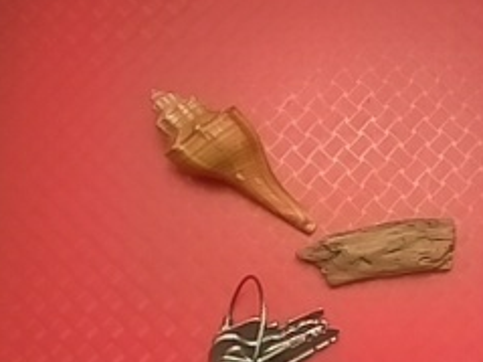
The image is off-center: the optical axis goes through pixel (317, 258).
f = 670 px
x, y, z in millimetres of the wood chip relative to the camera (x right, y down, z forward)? (40, -5, 288)
